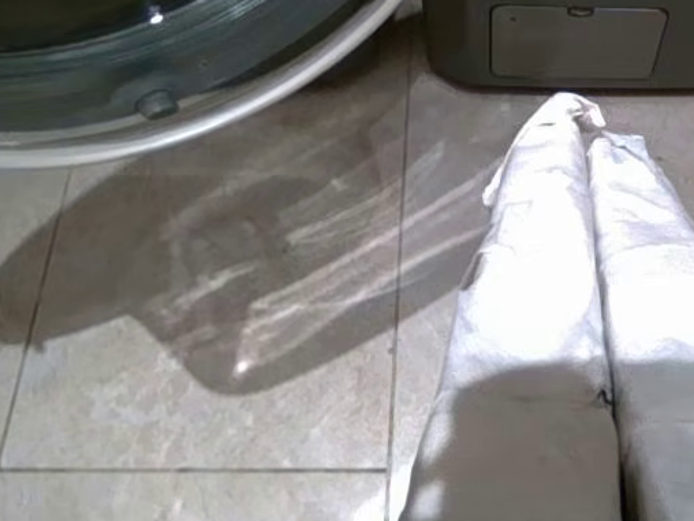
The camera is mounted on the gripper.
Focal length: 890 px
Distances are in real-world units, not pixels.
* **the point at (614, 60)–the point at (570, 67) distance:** 4.5 centimeters
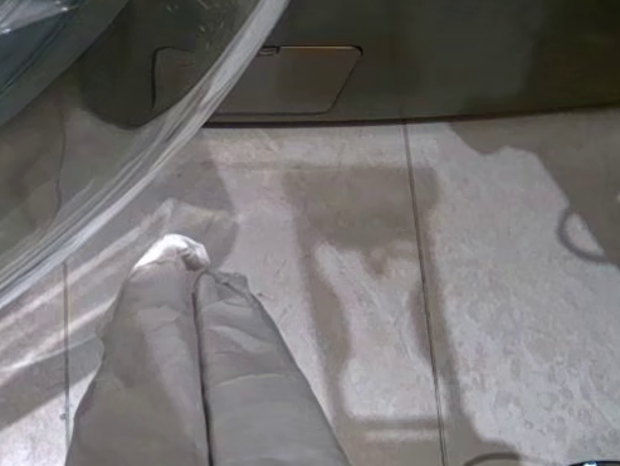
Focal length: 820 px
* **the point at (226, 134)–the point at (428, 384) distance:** 30.3 centimeters
